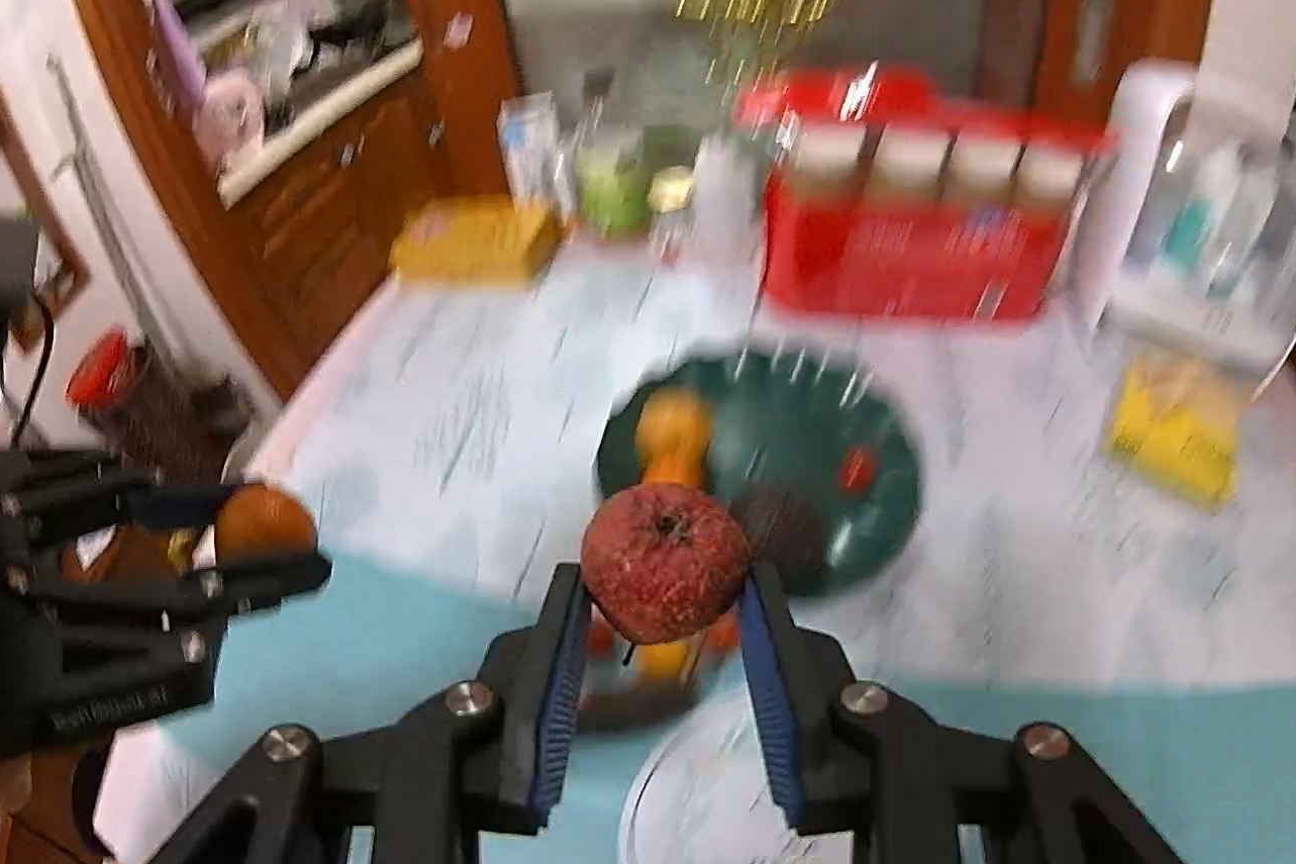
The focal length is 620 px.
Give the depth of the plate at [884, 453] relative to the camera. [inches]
about 17.4 in

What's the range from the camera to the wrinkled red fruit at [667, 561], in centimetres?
about 10.4 cm

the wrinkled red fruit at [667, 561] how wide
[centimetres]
about 2.9 cm

